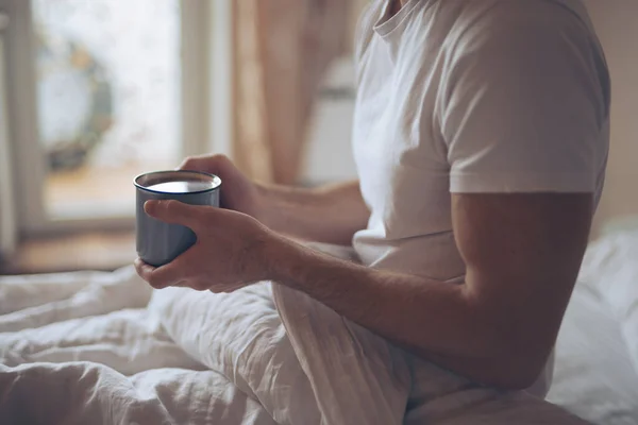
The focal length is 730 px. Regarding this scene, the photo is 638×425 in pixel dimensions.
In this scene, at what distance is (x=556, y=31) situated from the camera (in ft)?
2.54

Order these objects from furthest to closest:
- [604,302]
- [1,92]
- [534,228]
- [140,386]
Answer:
[1,92] > [604,302] > [140,386] > [534,228]

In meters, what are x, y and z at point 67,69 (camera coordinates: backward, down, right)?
(-2.54, -0.50, -0.88)

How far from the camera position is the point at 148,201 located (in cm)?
80

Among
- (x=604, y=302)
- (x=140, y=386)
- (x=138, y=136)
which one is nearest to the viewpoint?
(x=140, y=386)

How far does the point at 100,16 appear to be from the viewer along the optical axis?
2.52 m

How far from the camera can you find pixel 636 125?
1705 millimetres

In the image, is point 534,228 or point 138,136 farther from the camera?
point 138,136

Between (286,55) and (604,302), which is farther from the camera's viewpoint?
(286,55)

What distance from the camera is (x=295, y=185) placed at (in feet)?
8.48

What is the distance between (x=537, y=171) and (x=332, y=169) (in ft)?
6.44

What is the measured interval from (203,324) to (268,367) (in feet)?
0.50

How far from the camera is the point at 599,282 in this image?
153 centimetres

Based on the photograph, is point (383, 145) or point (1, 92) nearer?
point (383, 145)

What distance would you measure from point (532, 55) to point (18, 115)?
212 cm

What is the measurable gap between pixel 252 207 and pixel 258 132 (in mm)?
1343

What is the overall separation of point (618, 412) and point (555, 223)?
514mm

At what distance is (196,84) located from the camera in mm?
2654

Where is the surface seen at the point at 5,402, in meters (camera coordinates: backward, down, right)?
(-0.84, 0.22, -0.36)

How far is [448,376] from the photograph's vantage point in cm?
89

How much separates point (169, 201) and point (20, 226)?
2.01 m

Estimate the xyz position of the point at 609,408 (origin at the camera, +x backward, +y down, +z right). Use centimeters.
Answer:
(-112, 30, 45)

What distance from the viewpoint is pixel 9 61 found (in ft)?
7.95
